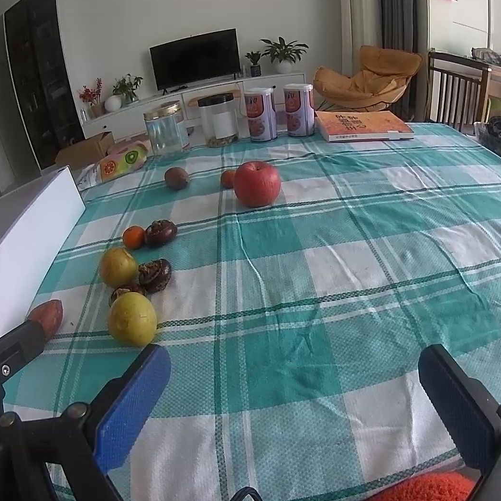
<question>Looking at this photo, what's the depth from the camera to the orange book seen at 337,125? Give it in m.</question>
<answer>0.608m</answer>
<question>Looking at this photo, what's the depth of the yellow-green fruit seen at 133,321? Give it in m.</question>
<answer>0.227m</answer>
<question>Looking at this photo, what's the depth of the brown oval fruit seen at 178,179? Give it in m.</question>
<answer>0.465m</answer>
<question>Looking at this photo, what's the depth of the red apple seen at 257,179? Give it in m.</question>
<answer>0.383m</answer>
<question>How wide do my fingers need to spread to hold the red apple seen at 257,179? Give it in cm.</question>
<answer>6.5cm</answer>
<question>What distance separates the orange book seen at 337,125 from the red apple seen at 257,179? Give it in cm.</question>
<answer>33.2cm</answer>
